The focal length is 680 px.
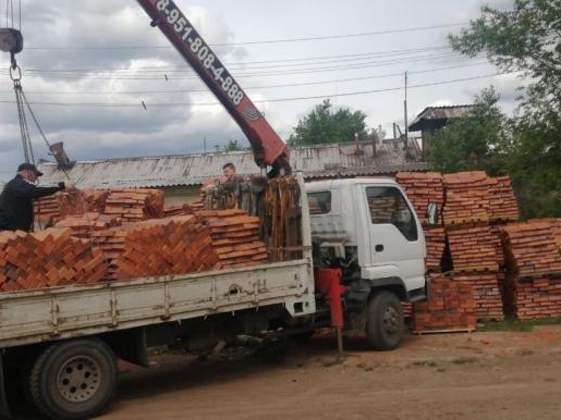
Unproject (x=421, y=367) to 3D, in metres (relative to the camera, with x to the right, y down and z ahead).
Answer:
(1.82, 2.04, 8.89)

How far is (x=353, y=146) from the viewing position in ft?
98.2

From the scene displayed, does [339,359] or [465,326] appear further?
[465,326]

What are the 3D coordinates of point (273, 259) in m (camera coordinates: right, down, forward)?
(-0.09, 0.67, 9.17)

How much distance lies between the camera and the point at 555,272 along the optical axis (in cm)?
1209

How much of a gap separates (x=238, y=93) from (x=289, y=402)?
5.10 metres

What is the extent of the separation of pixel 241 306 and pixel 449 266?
19.7 ft

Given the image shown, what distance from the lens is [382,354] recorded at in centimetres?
977

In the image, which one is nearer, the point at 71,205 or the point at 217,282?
the point at 217,282

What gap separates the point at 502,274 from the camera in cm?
1285

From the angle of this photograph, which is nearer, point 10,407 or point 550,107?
point 10,407

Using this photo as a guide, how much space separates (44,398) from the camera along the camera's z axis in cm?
656

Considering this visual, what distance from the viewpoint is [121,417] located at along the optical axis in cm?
700

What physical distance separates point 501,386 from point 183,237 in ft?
12.9

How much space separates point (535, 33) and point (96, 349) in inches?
559

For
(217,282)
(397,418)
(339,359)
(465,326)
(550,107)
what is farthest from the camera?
(550,107)

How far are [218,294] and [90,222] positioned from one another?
5.57ft

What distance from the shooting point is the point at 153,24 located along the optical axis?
1009 centimetres

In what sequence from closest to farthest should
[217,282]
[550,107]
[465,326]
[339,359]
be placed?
[217,282]
[339,359]
[465,326]
[550,107]

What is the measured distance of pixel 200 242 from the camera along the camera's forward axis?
316 inches

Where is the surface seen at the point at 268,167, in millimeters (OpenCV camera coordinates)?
(-197, -701, 11131)

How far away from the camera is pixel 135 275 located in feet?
24.4

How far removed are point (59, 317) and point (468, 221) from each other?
800cm
